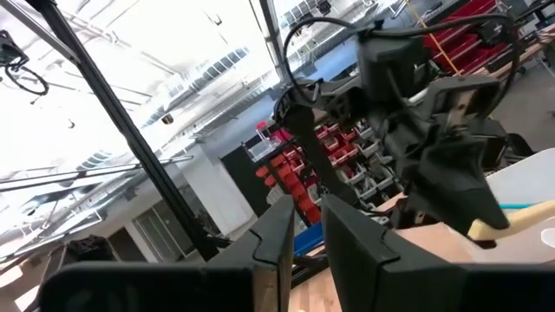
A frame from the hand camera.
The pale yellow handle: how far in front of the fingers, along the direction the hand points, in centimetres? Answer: 9.6
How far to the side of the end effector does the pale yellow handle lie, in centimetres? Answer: 19.1 to the right
